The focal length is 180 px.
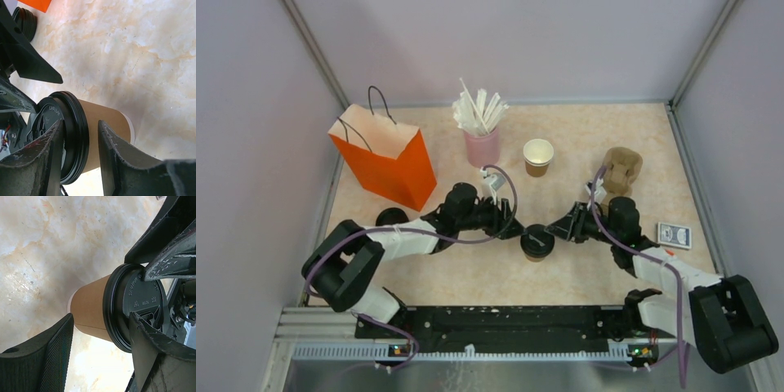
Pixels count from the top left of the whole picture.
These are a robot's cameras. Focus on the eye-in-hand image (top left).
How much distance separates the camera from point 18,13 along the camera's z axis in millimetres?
458

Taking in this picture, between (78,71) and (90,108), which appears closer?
(90,108)

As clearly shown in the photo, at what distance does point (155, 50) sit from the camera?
0.207 m

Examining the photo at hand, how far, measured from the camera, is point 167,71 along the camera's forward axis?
0.194m

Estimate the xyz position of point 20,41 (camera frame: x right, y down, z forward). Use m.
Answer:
(-0.091, -0.067, 0.202)

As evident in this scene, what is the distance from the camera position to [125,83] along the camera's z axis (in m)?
0.233

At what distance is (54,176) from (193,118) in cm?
13.8

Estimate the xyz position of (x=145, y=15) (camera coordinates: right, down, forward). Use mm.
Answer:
(59, -102, 222)

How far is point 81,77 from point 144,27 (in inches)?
5.02

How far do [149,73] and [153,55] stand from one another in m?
0.021

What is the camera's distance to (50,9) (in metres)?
0.419

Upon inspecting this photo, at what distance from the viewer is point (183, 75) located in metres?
0.182

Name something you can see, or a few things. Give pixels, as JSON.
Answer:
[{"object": "cup wall", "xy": [109, 120]}]

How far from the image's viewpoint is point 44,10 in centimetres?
43.0

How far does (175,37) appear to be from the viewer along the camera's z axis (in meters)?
0.192

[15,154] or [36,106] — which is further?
[36,106]

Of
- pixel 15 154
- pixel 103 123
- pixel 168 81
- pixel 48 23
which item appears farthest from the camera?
pixel 48 23

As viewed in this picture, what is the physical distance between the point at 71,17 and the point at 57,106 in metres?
0.256
